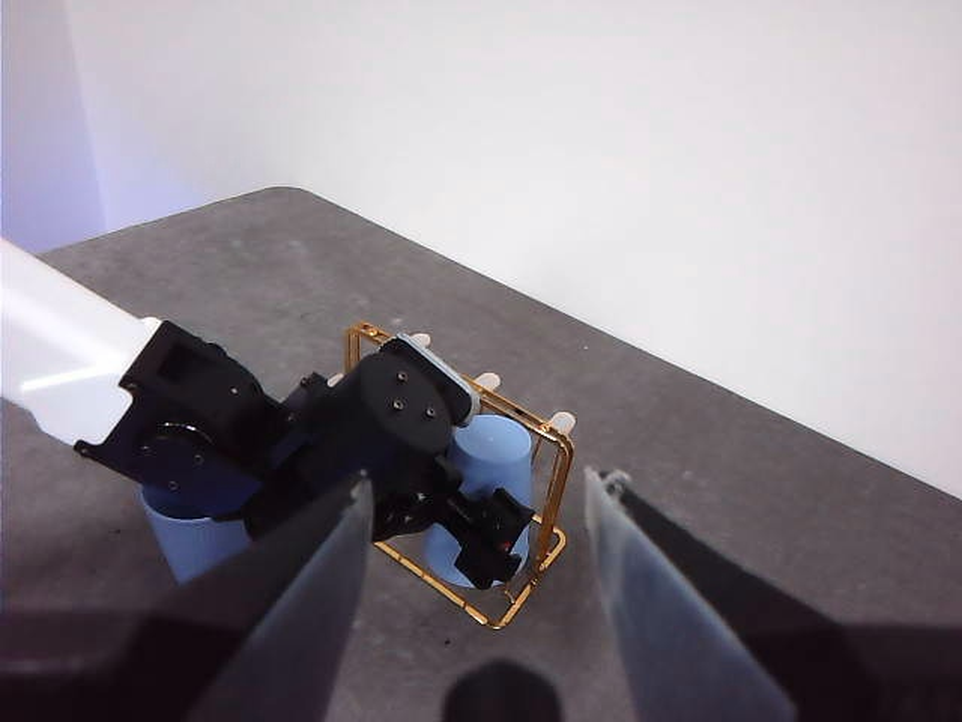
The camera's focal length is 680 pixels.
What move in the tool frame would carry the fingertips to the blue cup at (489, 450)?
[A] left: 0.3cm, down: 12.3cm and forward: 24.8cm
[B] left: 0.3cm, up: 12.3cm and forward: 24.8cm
A
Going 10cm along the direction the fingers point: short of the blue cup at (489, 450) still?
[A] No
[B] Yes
B
